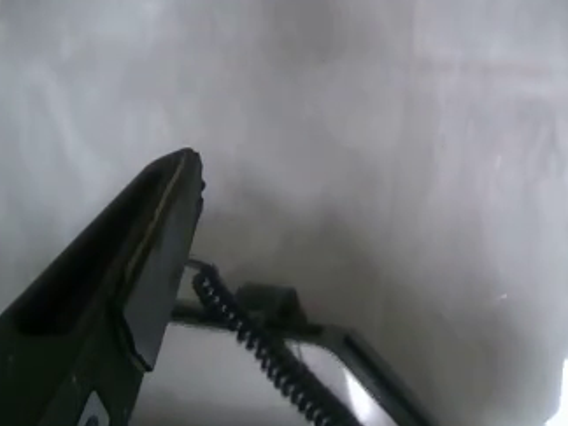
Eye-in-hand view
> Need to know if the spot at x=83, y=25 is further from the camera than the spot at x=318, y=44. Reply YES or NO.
YES
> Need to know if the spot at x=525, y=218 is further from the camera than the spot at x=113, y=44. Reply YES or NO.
NO
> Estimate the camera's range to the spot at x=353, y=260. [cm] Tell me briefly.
64.3 centimeters from the camera.
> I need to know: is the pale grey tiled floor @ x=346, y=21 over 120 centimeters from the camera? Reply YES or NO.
NO
